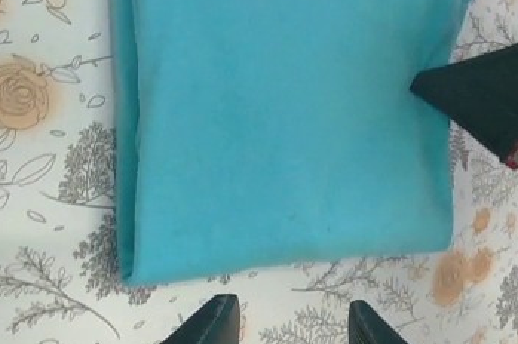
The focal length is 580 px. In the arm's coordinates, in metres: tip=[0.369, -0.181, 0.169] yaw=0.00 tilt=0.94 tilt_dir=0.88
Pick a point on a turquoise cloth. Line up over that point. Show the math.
Turquoise cloth: at (284, 3)
Where the gripper would land: (73, 224)
Gap right in the image ≈ 0.105 m
Gap up in the image ≈ 0.104 m
Image right, in the arm's axes = (cos(yaw), sin(yaw)) = (cos(0.00), sin(0.00)) = (1.000, 0.000)
Image up, in the arm's axes = (-sin(yaw), cos(yaw)) = (0.000, 1.000)
Move = gap right * image right + gap up * image up = 0.105 * (1.000, 0.000) + 0.104 * (0.000, 1.000) = (0.105, 0.104) m
New position = tip + move = (0.369, -0.181) + (0.105, 0.104) = (0.474, -0.077) m
Distance to move = sqrt(0.105^2 + 0.104^2) = 0.148 m
Lined up before the move (within 0.02 m)? 0.148 >= 0.02, so no
